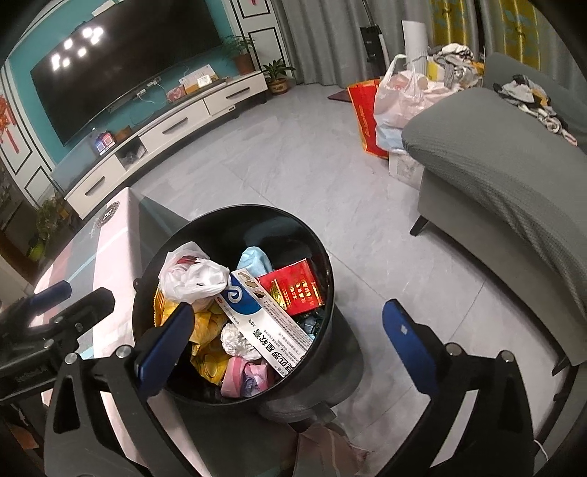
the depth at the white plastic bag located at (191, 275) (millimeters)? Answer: 183 mm
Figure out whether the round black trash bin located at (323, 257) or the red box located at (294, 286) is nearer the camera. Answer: the round black trash bin
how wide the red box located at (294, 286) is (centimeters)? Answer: 5.2 cm
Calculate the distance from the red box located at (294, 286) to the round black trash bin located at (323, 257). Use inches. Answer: 2.6 in
